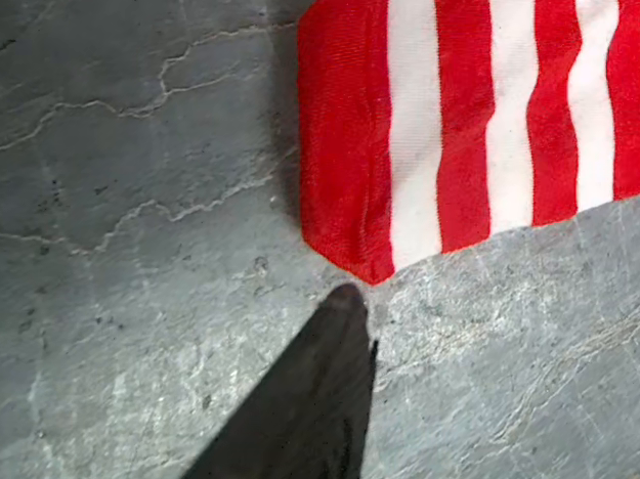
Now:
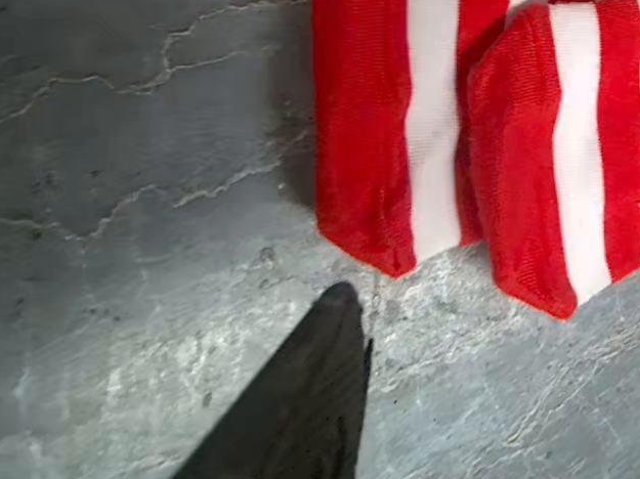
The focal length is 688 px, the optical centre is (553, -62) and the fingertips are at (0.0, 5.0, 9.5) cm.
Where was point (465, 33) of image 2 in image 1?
[444, 53]
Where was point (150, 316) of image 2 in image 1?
[151, 324]
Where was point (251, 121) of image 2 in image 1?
[244, 138]
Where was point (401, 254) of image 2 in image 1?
[379, 264]
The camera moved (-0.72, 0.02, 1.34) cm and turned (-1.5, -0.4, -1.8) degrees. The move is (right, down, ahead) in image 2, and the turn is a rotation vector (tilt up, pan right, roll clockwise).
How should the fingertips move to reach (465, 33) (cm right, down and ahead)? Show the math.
In image 1: (444, 53)
Lens distortion: small
With the camera's turn undone = (444, 53) rotated by (1.5, 0.4, 1.8) degrees = (446, 31)
Shift in x = 446 − 465 = -19 px
Pixels from centre = 446 − 553 = -107 px
Depth = (focal length × move right − pixels from centre × move ahead) / shift = (688 × (-0.72) − (-107) × 1.34) / (-19) = (-495.36 − (-143.38)) / (-19) = -351.98 / (-19) = 18.5 cm
Right of the camera ≈ -2.4 cm
Down from the camera ≈ 2.4 cm
Offset = (right, down, depth) − fingertips = (-2.4, 2.4, 18.5) − (0.0, 5.0, 9.5) = (-2.4, -2.6, 9.0) cm
Between the fingers? no
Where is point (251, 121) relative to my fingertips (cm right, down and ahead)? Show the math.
In image 1: (244, 138)
Lens distortion: small, but non-square pixels can throw off triangulation
Estimated depth ≈ 16.0 cm
Right of the camera ≈ -7.0 cm
Down from the camera ≈ 4.0 cm
Offset = (right, down, depth) − fingertips = (-7.0, 4.0, 16.0) − (0.0, 5.0, 9.5) = (-7.0, -1.0, 6.5) cm
Between the fingers? no
